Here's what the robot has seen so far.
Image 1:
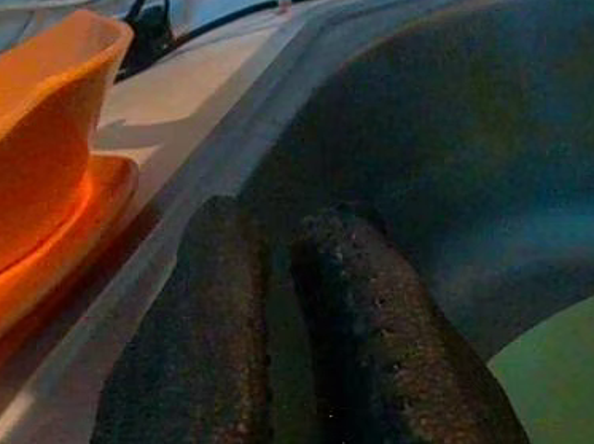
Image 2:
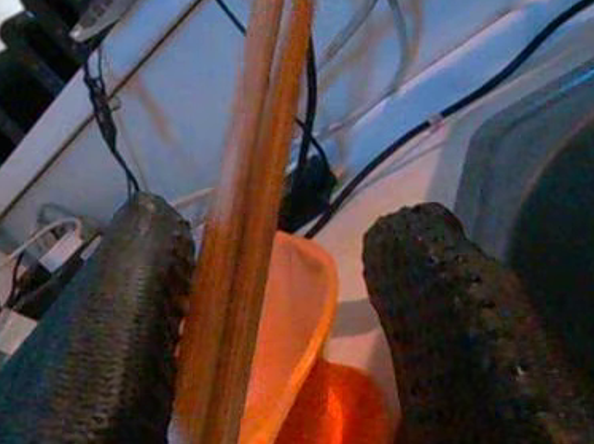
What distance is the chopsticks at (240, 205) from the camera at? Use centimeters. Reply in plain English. The chopsticks at (240, 205) lies at roughly 10.5 cm from the camera.
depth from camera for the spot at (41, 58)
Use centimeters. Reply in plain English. The spot at (41, 58) is at a depth of 69.2 cm.
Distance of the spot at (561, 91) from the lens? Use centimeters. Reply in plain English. The camera sees the spot at (561, 91) at a depth of 39.4 cm.
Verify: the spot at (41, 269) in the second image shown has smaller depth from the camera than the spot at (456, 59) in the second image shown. No
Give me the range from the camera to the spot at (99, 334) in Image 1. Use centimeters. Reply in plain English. Seen from the camera, the spot at (99, 334) in Image 1 lies at a depth of 18.1 cm.
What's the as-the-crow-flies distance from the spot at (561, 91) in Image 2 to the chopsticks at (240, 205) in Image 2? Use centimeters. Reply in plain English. The chopsticks at (240, 205) in Image 2 lies at a distance from the spot at (561, 91) in Image 2 of about 34.3 cm.
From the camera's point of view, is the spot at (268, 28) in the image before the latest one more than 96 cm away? No
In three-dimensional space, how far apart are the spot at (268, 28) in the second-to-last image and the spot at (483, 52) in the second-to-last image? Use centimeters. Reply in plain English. As the crow flies, the spot at (268, 28) in the second-to-last image to the spot at (483, 52) in the second-to-last image is 16.2 cm.
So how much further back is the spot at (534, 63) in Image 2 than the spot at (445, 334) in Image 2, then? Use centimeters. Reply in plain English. Taking the spot at (445, 334) in Image 2 as the reference, the spot at (534, 63) in Image 2 is farther away by 36.9 cm.
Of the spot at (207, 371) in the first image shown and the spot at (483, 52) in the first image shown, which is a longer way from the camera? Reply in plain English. For the spot at (207, 371) in the first image shown versus the spot at (483, 52) in the first image shown, the deeper object is the spot at (483, 52) in the first image shown.
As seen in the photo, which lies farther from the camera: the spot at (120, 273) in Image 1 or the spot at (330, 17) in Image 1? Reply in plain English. Depth comparison of the spot at (120, 273) in Image 1 and the spot at (330, 17) in Image 1: the farther is the spot at (330, 17) in Image 1.
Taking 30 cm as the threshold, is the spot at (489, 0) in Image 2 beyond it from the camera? Yes
